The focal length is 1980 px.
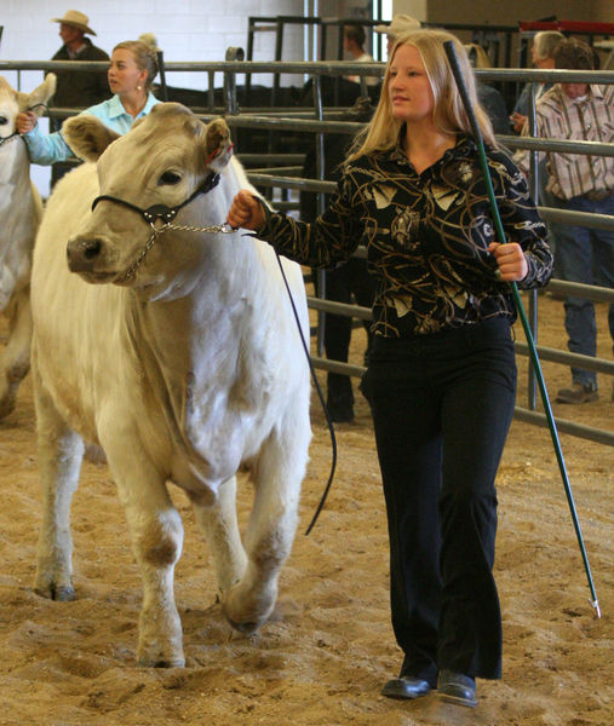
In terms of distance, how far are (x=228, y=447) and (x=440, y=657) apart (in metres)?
0.96

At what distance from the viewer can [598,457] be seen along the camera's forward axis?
9.89 metres

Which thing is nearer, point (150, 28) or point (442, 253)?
point (442, 253)

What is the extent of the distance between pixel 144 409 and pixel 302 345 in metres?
0.61

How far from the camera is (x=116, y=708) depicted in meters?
5.17

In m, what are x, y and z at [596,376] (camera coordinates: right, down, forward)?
(1.81, 0.09, 12.39)

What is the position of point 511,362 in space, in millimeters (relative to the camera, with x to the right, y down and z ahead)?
(508, -2, 4919)

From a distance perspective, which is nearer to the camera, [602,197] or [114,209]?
[114,209]

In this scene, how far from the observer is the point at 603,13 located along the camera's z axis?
28.0 m

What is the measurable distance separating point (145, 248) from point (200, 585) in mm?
2392

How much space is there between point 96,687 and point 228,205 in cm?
135

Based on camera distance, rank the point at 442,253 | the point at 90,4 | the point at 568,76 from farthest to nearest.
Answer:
1. the point at 90,4
2. the point at 568,76
3. the point at 442,253

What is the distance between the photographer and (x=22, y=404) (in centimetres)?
1206

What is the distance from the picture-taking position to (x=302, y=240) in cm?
520

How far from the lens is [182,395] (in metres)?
5.36

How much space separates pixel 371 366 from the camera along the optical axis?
5148mm

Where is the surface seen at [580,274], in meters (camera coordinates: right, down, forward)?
(1.60, -0.52, 11.62)

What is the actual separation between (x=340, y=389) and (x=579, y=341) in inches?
60.5

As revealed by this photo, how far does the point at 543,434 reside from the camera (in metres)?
10.7

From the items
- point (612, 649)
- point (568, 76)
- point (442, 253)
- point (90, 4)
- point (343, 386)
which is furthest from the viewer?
point (90, 4)

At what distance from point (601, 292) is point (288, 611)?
308cm

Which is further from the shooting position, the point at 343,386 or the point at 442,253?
the point at 343,386

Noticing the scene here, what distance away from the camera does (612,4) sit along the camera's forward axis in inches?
1089
